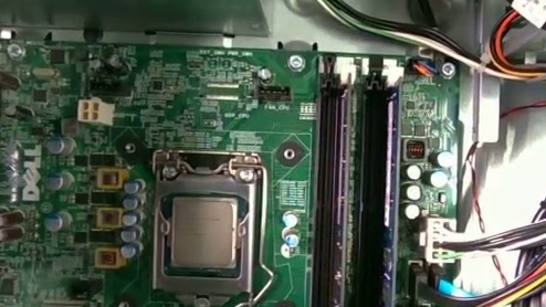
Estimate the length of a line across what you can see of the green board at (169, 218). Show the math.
Real size ≈ 13.4 cm
Opposite edges: (24, 218), (310, 218)
Size in the image = 310 - 24 = 286 px
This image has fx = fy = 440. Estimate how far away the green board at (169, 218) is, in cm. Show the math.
Depth = focal length · real size / size in the image = 440 · 13.4 / 286 = 20.6 cm
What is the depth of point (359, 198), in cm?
20.3
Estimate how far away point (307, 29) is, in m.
0.218
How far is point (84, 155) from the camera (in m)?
0.205
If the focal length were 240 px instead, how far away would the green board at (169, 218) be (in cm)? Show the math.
Depth = focal length · real size / size in the image = 240 · 13.4 / 286 = 11.2 cm
